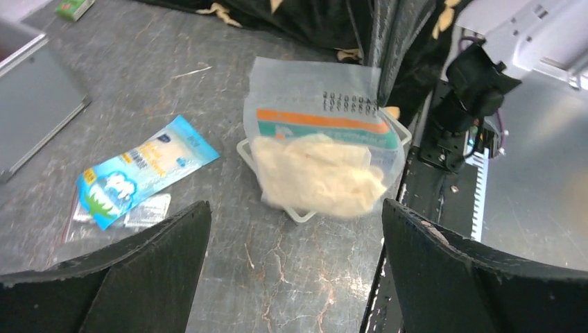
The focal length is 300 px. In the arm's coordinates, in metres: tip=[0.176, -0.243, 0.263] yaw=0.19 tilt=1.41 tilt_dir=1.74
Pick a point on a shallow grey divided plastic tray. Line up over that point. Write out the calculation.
Shallow grey divided plastic tray: pixel (299, 218)
Where the gripper would land: (276, 286)
Error right in the picture ~ 0.026 m
Error up in the picture ~ 0.076 m
Picture right, in the arm's axes = (cos(yaw), sin(yaw)) = (cos(0.19), sin(0.19)) = (0.982, 0.189)
Picture up, in the arm's axes = (-sin(yaw), cos(yaw)) = (-0.189, 0.982)
Move = error right * picture right + error up * picture up = 0.026 * (0.982, 0.189) + 0.076 * (-0.189, 0.982) = (0.011, 0.080) m
Target = tip + move = (0.176, -0.243) + (0.011, 0.080) = (0.187, -0.163) m
Distance to move = sqrt(0.011**2 + 0.080**2) = 0.081 m
Already lined up (within 0.02 m)? 0.081 >= 0.02, so no
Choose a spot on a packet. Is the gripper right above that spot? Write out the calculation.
Packet: pixel (125, 180)
Where the gripper would land: (276, 286)
Error right in the picture ~ -0.196 m
Error up in the picture ~ 0.119 m
Picture right, in the arm's axes = (cos(yaw), sin(yaw)) = (cos(0.19), sin(0.19)) = (0.982, 0.189)
Picture up, in the arm's axes = (-sin(yaw), cos(yaw)) = (-0.189, 0.982)
Move = error right * picture right + error up * picture up = -0.196 * (0.982, 0.189) + 0.119 * (-0.189, 0.982) = (-0.215, 0.080) m
Target = tip + move = (0.176, -0.243) + (-0.215, 0.080) = (-0.039, -0.163) m
Distance to move = sqrt((-0.215)**2 + 0.080**2) = 0.229 m
Lined up (within 0.02 m)? 0.229 >= 0.02, so no
